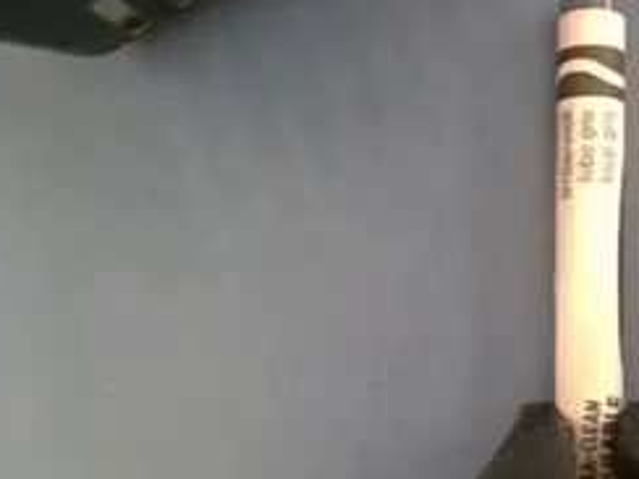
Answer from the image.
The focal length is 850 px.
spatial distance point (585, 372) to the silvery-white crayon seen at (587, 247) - 15 mm
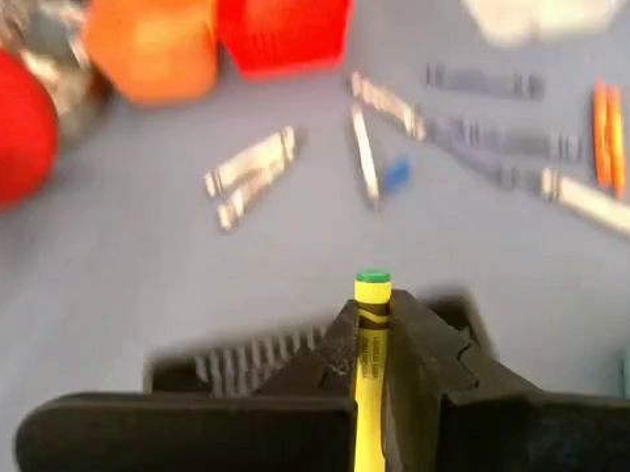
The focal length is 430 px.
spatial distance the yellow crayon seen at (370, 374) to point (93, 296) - 248 mm
